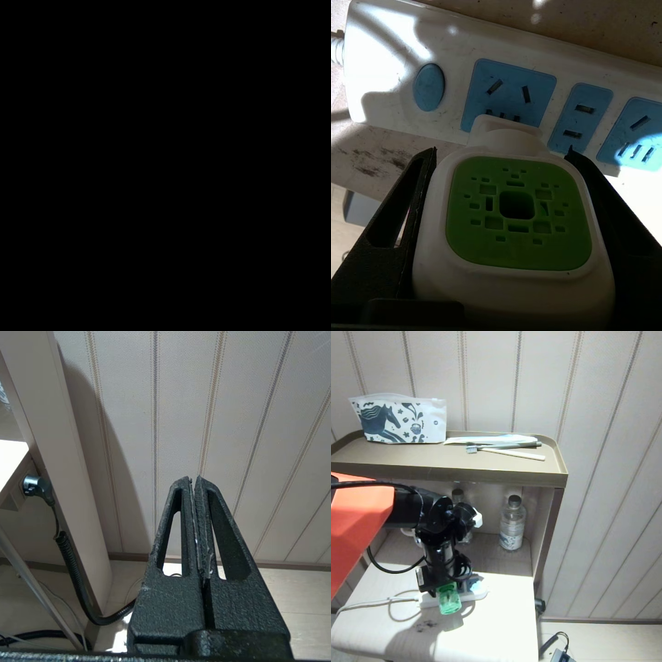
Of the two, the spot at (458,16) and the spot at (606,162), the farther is the spot at (606,162).
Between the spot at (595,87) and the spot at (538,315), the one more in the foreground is the spot at (538,315).
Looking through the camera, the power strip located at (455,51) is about 4.7 inches away.
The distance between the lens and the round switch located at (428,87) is 5.0 inches.
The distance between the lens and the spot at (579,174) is 4.0 inches.
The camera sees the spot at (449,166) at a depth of 3.8 inches.
